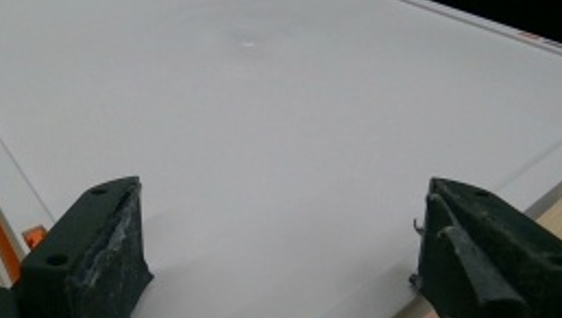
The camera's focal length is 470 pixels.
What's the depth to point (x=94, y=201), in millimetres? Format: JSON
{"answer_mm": 83}
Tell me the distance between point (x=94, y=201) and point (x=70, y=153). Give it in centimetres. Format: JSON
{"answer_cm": 5.7}
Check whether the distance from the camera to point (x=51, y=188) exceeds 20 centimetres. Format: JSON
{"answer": false}
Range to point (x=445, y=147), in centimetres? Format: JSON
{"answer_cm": 16.6}
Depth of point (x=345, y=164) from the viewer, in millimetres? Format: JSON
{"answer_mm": 150}
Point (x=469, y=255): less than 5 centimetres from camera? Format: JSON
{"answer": false}
